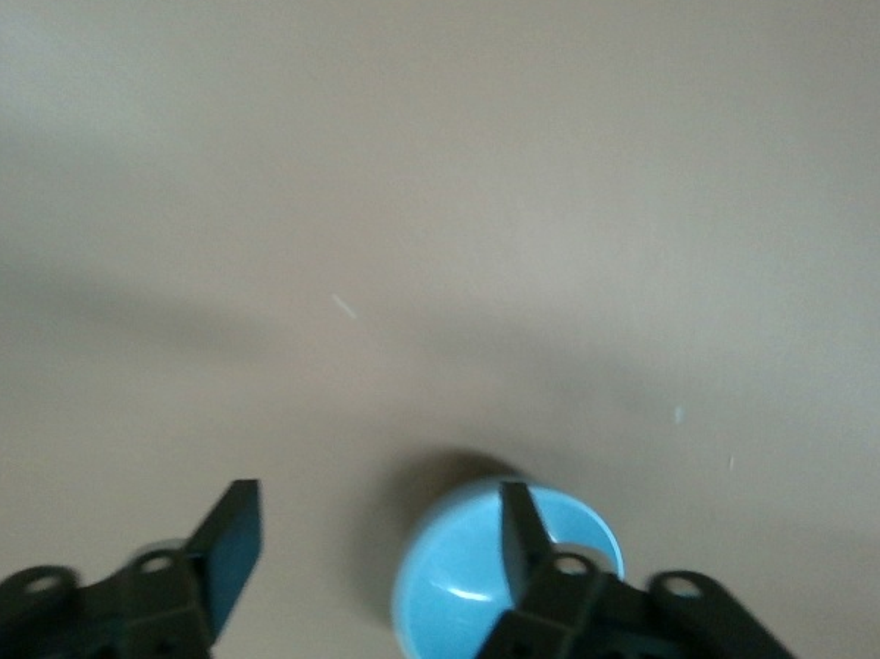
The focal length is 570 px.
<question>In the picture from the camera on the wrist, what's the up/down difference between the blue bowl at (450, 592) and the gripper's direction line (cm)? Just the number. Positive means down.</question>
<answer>12.5</answer>
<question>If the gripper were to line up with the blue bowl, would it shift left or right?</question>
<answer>right</answer>
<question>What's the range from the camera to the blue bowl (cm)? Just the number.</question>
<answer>34.8</answer>
